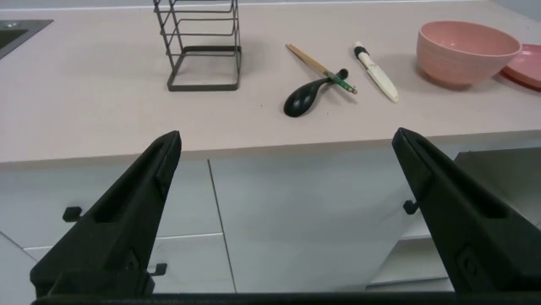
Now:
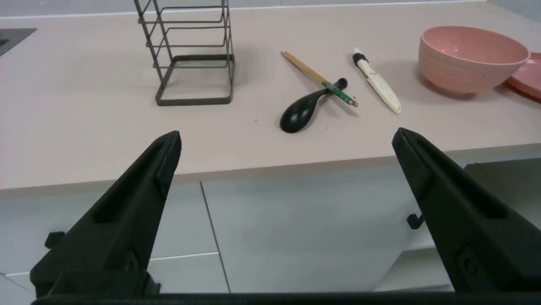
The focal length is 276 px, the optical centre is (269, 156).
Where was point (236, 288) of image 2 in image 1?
[238, 274]
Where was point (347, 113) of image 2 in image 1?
[347, 101]
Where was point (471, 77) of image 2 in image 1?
[465, 68]
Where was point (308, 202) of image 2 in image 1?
[308, 183]
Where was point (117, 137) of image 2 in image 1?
[131, 118]
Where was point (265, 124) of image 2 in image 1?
[269, 109]
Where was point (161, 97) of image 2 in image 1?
[173, 83]
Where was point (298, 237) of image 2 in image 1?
[299, 220]
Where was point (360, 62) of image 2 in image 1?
[361, 54]
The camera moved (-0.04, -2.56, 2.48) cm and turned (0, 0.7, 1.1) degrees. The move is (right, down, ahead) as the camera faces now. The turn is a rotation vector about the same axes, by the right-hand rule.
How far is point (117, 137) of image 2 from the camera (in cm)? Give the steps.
Same point in image 1: (131, 118)
Lens distortion: small
With the camera's turn undone = (131, 118) rotated by (0, -0.7, -1.1) degrees = (126, 120)
Shift in y = 120 - 137 = -17 px
Pixels from centre = 120 - 156 = -36 px
Depth = (focal length · move down - pixels from centre · move ahead) / shift = (276 · (-2.56) - (-36) · 2.48) / (-17) = (-706.56 - (-89.28)) / (-17) = -617.28 / (-17) = 36.3 cm
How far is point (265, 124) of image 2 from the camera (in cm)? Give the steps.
Same point in image 1: (269, 109)
Lens distortion: small
With the camera's turn undone = (269, 109) rotated by (0, -0.7, -1.1) degrees = (265, 109)
Shift in y = 109 - 124 = -15 px
Pixels from centre = 109 - 156 = -47 px
Depth = (focal length · move down - pixels from centre · move ahead) / shift = (276 · (-2.56) - (-47) · 2.48) / (-15) = (-706.56 - (-116.56)) / (-15) = -590 / (-15) = 39.3 cm
